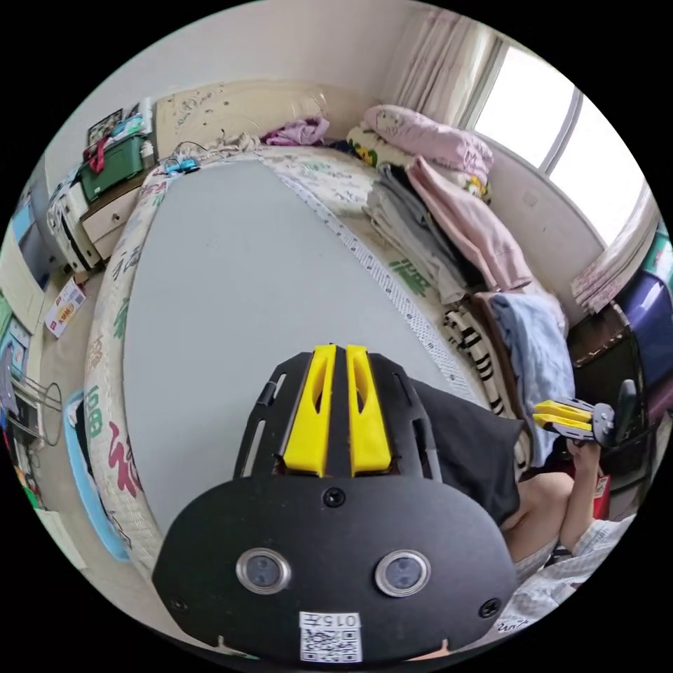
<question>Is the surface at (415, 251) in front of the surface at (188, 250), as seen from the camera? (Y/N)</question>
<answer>N</answer>
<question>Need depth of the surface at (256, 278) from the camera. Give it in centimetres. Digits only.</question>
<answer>31.0</answer>
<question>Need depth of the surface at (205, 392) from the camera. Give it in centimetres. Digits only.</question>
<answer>20.9</answer>
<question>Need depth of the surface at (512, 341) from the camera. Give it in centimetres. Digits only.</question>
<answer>30.2</answer>
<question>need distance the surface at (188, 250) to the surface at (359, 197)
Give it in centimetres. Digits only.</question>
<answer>57.1</answer>
